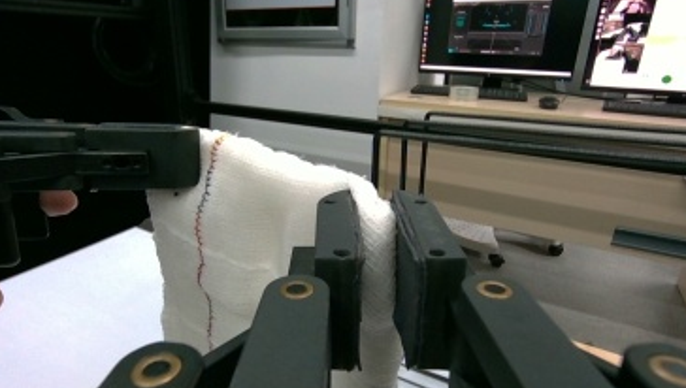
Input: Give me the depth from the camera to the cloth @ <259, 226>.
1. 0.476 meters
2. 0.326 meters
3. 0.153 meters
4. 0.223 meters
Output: 3. 0.153 meters
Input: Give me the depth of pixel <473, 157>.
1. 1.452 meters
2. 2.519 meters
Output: 1. 1.452 meters
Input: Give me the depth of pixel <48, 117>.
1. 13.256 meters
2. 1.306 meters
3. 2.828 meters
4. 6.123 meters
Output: 2. 1.306 meters
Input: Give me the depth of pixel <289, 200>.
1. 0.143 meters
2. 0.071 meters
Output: 1. 0.143 meters
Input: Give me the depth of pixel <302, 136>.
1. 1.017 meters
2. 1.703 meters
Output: 2. 1.703 meters
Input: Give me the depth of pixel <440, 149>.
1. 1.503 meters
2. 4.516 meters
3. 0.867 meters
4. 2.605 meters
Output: 1. 1.503 meters
